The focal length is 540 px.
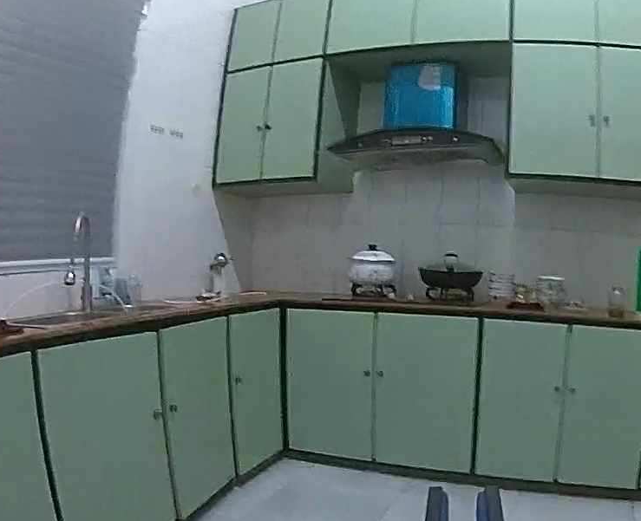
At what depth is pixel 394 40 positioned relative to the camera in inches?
94.61

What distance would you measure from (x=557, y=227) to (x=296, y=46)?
163.7 centimetres

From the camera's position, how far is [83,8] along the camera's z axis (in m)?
1.971

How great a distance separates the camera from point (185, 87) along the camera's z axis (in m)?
2.623

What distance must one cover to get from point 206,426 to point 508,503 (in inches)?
49.45

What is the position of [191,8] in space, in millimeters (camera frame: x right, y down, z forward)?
(-757, -1354, 2576)

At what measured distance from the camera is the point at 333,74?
2665 mm

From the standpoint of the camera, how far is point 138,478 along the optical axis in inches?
63.17

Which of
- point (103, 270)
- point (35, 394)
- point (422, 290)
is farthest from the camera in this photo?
point (422, 290)

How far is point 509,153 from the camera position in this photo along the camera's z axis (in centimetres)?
214.1

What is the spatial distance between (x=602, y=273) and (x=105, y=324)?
2.177 m

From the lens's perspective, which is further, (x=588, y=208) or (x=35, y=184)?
(x=588, y=208)

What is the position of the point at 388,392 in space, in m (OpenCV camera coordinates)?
(0.292, 0.579, 2.276)

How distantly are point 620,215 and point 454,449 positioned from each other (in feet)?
4.574

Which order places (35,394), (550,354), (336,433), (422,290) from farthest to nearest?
(422,290)
(336,433)
(550,354)
(35,394)

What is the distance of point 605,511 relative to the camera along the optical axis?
170.3 cm

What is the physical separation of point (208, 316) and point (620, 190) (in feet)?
5.943

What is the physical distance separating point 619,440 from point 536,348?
527 mm

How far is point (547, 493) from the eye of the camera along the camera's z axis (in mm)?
1933

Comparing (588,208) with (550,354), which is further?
(588,208)

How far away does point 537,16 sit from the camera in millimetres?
2091

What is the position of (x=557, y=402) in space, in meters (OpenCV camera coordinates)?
(0.946, 0.563, 1.928)

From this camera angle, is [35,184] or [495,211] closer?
[35,184]
